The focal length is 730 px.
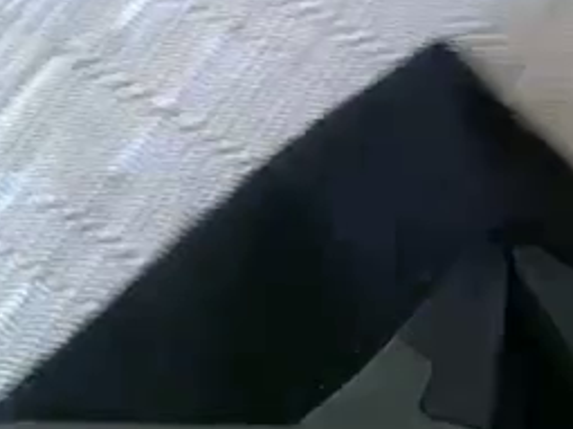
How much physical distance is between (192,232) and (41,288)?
27mm

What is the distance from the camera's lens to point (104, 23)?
145mm

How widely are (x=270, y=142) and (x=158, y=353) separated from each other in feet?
0.13

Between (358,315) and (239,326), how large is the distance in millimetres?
19

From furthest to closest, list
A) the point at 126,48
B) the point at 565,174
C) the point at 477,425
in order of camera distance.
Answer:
the point at 126,48
the point at 565,174
the point at 477,425

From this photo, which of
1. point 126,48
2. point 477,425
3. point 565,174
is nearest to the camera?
point 477,425

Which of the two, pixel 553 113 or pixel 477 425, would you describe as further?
pixel 553 113

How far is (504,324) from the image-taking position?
0.08 meters

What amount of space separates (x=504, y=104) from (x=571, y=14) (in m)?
0.02

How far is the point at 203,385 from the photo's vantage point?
0.12 metres

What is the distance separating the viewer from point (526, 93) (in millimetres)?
125

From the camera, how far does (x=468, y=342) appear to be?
72 millimetres

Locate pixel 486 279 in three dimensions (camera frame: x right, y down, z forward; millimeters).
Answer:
(25, 8, 89)

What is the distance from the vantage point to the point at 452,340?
0.07m

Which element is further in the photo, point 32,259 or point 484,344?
point 32,259

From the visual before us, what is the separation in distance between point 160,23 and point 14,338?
0.06 meters

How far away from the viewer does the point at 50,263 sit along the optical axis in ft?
0.45

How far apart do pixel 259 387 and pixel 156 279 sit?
0.03m

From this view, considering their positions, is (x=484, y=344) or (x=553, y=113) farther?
(x=553, y=113)

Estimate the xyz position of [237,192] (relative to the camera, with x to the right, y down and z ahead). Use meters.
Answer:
(-0.008, -0.004, 0.130)

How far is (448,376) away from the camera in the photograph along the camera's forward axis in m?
0.07

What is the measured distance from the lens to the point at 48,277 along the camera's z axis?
0.14m

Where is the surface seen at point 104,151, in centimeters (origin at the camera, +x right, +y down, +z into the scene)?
(-3.2, -1.2, 13.9)
